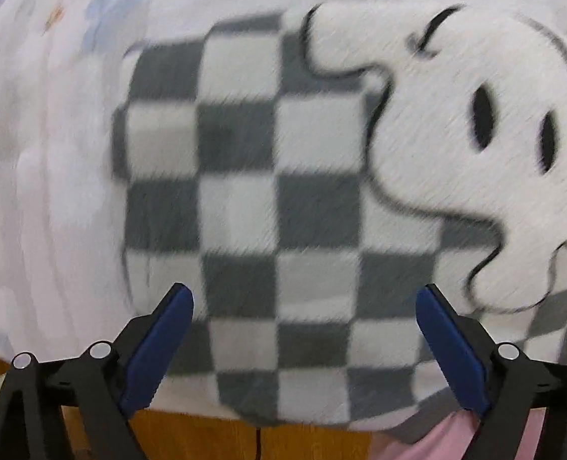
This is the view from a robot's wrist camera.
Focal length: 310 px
From the camera's point of view, is the spot at column 438, row 37 or the spot at column 46, row 265 farther away?
Answer:
The spot at column 46, row 265.
Looking at this photo, what's the depth of the spot at column 349, row 262? Use cm.
Answer:
19.8 centimetres.
I want the one farther from the camera, the spot at column 116, row 203 or the spot at column 218, row 54.
Answer:
The spot at column 116, row 203.
